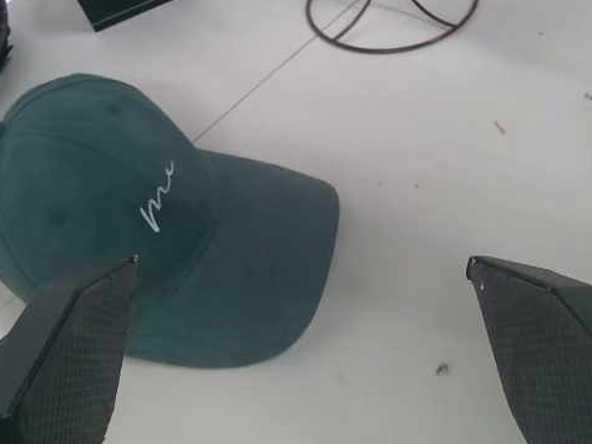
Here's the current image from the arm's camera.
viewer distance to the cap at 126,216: 0.27 meters.
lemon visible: No.
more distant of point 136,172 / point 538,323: Point 136,172.
